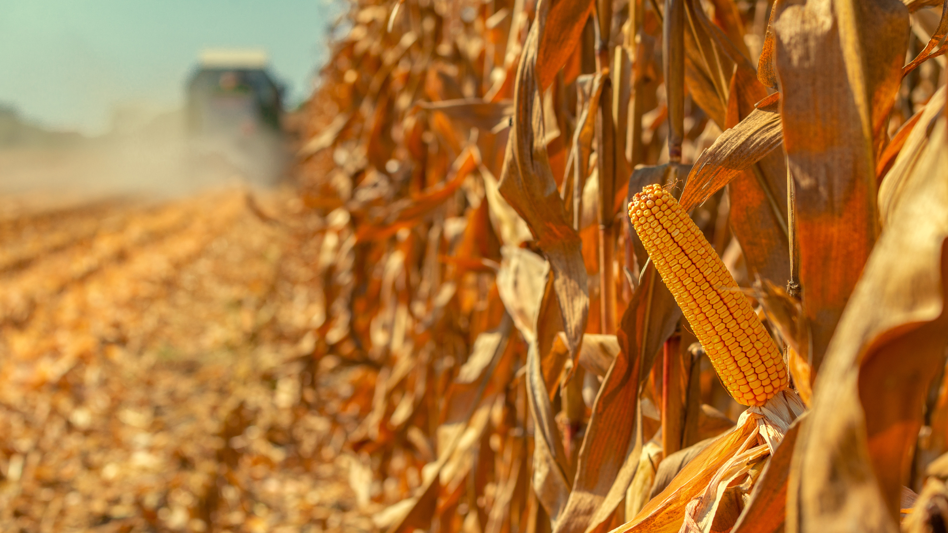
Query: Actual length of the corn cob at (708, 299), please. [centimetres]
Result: I make the corn cob at (708, 299) about 16.3 cm.
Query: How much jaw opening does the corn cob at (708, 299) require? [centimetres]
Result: It measures about 4.1 cm.
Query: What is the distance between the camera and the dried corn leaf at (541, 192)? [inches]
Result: 28.9 in from the camera.
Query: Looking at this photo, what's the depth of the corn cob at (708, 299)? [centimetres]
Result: The corn cob at (708, 299) sits about 56.1 cm away.
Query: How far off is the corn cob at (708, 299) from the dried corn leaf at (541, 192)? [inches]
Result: It comes to 8.6 in.
